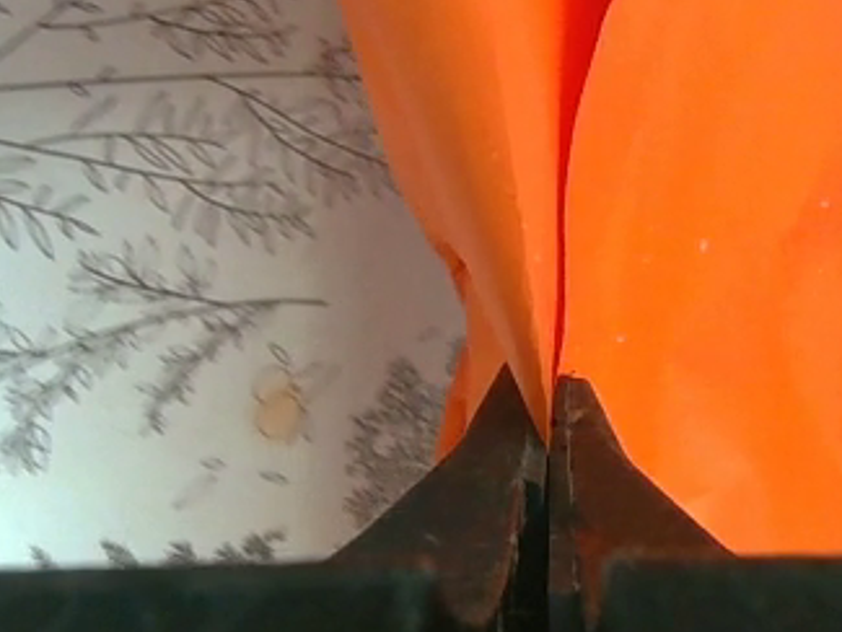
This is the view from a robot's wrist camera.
[request] The bright orange paper wrap seen at column 760, row 130: still ahead of the fingertips after they advance 3 centimetres in the direction they face? Answer yes or no.
[reply] yes
[request] Lateral shift needed to align the end effector with the bright orange paper wrap seen at column 760, row 130?
[reply] right by 4.2 centimetres
